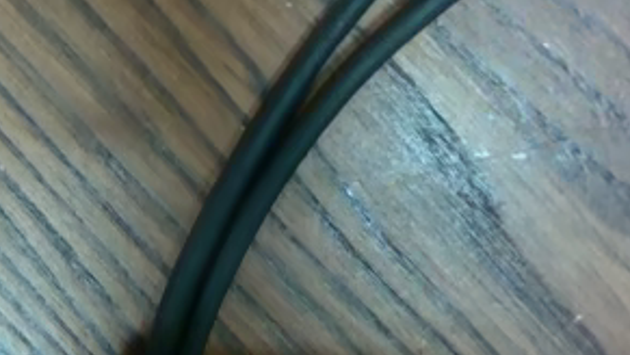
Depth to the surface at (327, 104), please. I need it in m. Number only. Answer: 0.097
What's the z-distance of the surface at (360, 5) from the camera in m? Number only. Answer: 0.097
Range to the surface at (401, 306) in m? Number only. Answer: 0.101
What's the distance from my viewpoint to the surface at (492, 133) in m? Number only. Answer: 0.101
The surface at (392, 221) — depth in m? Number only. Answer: 0.100
